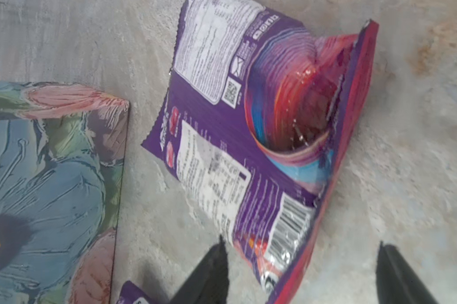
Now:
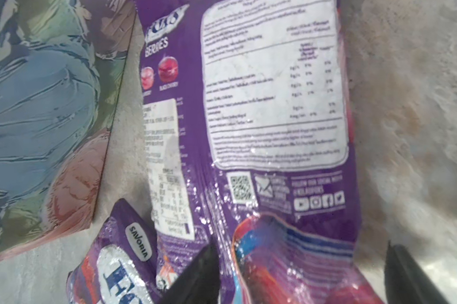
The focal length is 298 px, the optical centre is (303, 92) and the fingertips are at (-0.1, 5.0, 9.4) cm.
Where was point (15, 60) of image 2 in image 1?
[48, 171]
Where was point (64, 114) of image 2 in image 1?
[80, 212]
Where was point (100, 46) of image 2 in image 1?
[103, 155]
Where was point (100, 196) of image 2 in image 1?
[111, 297]
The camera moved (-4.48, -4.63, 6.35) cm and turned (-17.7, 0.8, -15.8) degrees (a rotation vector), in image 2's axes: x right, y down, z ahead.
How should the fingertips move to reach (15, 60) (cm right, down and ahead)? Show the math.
Same point in image 1: (48, 171)
Lens distortion: small, but non-square pixels can throw off triangulation
Depth by eye ≈ 13.4 cm
Right of the camera = (x − centre x) × depth ÷ focal length = (15 − 303) × 13.4 ÷ 298 = -13.0 cm
Down from the camera = (y − centre y) × depth ÷ focal length = (60 − 92) × 13.4 ÷ 298 = -1.4 cm
Offset = (right, down, depth) − fingertips = (-13.0, -1.4, 13.4) − (-0.1, 5.0, 9.4) = (-12.9, -6.4, 4.0) cm
Between the fingers? no
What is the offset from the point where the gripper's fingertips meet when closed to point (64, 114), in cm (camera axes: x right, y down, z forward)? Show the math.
Same point in image 1: (80, 212)
Lens distortion: small, but non-square pixels can throw off triangulation
Depth by eye ≈ 16.9 cm
Right of the camera ≈ -13.5 cm
Down from the camera ≈ 1.1 cm
Offset = (right, down, depth) − fingertips = (-13.5, 1.1, 16.9) − (-0.1, 5.0, 9.4) = (-13.4, -3.9, 7.5) cm
Between the fingers? no
